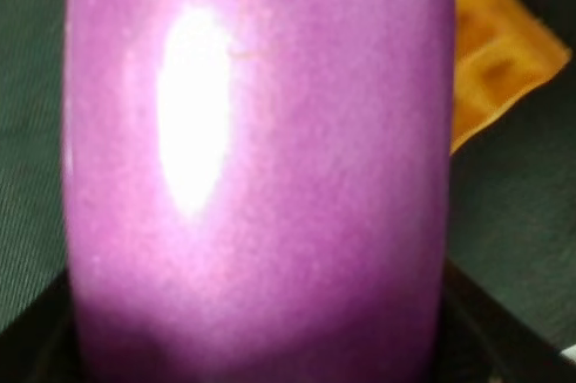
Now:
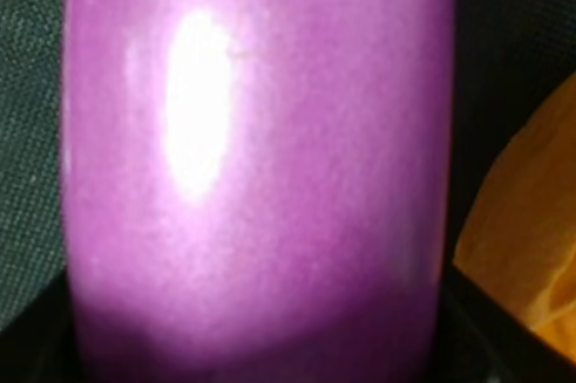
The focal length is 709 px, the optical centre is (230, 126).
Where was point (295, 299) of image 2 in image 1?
moved
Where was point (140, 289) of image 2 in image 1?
moved
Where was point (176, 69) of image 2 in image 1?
moved
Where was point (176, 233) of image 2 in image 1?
moved
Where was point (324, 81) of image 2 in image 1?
moved
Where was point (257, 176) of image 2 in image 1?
moved
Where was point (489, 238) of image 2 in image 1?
hidden
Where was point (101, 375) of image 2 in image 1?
on the gripper
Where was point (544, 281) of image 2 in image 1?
hidden
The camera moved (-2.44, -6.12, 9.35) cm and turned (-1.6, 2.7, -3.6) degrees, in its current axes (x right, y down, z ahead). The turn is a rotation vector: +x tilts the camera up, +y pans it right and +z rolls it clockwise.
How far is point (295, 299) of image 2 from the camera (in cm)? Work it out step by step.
Same point in image 1: it moved, so can't triangulate
Estimated depth ≈ 8.0 cm
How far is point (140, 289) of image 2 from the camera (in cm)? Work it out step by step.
Same point in image 1: it moved, so can't triangulate
Estimated depth ≈ 8.2 cm
